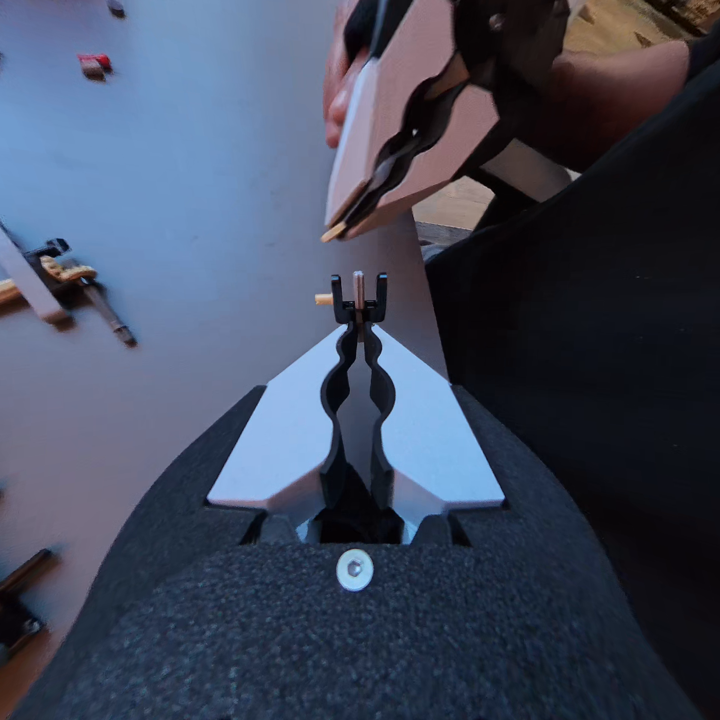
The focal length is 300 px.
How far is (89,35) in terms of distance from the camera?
0.580 ft

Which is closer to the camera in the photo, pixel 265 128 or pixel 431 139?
pixel 431 139

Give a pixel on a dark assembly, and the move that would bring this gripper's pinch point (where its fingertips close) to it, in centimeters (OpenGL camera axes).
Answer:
[74,280], offset (-12.6, 2.0, 2.0)

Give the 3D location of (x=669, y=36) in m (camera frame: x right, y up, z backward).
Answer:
(3.009, 3.144, -2.936)

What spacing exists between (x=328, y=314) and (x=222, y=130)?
137 mm

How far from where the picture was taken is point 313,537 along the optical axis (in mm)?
143

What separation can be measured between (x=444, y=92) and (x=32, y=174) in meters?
0.205

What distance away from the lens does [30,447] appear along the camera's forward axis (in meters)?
0.120

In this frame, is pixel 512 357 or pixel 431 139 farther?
pixel 512 357

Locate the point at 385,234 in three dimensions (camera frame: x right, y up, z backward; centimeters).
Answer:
(1.8, 9.1, -22.0)

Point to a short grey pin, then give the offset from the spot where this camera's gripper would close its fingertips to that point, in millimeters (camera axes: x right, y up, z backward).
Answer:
[357,286], offset (-1, 17, 22)

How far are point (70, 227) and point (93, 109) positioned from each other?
3.00 inches

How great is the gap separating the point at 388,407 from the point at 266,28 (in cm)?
31.4

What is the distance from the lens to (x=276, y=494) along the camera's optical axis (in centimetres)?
6.5

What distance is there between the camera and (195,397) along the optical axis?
0.146 m

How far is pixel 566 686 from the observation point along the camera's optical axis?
0.128 ft

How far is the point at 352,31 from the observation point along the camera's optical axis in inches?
5.48

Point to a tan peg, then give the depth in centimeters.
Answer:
(322, 299), 13.7 centimeters

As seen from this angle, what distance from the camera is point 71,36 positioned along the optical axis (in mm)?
172

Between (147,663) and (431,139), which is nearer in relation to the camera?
(147,663)
